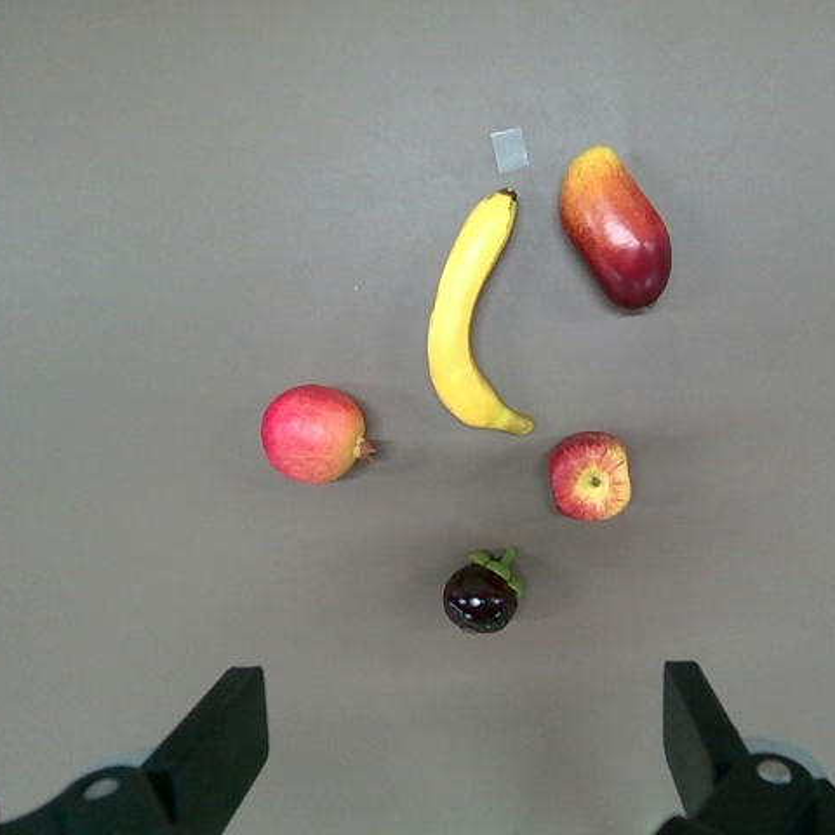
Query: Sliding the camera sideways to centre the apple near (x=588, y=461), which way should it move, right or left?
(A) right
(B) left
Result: (A)
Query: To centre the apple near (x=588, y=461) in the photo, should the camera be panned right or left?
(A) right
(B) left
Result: (A)
